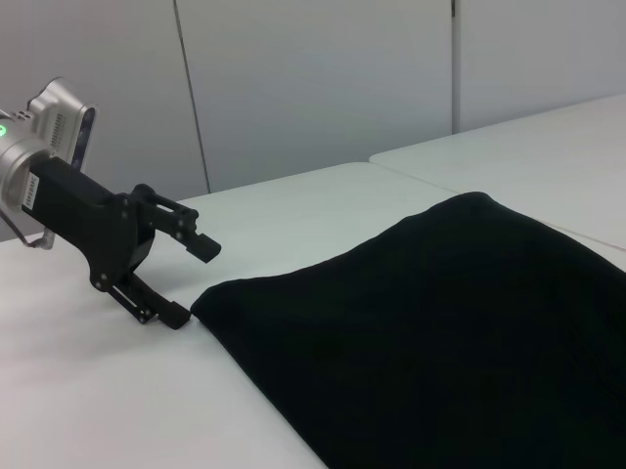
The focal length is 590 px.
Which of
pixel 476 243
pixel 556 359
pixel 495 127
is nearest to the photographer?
pixel 556 359

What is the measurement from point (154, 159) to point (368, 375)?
0.539m

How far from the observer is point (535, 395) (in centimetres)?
33.2

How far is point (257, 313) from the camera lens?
0.433m

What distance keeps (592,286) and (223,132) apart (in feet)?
1.763

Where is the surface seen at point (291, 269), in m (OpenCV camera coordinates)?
(-0.024, 0.029, 0.522)

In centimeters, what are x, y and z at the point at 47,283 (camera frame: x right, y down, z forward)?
(-25.1, 4.4, 55.1)

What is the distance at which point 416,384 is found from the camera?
34.8 cm

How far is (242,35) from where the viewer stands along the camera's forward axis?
780mm

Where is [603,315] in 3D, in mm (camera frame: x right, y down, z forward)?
(191, 53, 401)

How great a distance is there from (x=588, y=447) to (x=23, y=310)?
43.7 cm

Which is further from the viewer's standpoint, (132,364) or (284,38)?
(284,38)

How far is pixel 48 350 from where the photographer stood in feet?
1.442

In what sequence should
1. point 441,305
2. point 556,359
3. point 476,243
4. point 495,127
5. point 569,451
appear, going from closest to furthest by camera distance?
1. point 569,451
2. point 556,359
3. point 441,305
4. point 476,243
5. point 495,127

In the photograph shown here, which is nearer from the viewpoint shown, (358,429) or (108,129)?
(358,429)

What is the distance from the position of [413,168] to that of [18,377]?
20.76 inches

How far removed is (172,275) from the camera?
540 millimetres

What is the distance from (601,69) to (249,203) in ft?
2.263

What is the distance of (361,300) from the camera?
0.427 meters

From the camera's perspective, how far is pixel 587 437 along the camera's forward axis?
0.979 feet

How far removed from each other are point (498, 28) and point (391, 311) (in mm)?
667

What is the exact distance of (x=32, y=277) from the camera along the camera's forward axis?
1.868 ft
